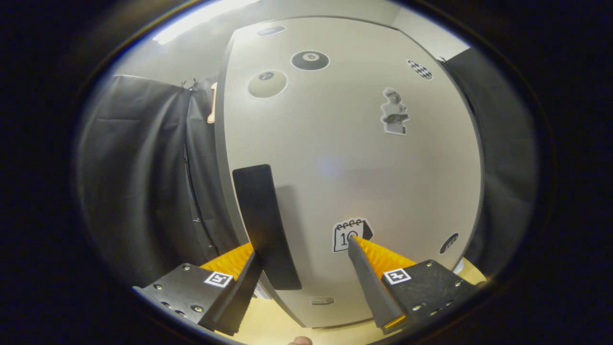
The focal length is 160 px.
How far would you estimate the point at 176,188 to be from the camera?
54.9cm

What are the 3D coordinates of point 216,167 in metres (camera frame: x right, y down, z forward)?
(-0.441, -0.060, 0.639)

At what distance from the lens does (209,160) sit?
2.076ft

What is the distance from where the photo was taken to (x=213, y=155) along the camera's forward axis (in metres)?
0.636

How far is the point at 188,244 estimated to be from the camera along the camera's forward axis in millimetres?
547

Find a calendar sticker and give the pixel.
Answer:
(346, 235)

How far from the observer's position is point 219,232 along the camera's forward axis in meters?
0.662

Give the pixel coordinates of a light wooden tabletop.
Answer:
[272, 323]

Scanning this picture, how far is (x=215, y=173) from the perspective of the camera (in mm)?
640

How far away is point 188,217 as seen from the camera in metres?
0.592

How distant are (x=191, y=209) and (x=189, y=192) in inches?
4.00

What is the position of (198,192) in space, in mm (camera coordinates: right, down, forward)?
(-554, 77, 632)

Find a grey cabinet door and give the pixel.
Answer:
(345, 158)

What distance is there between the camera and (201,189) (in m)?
0.634
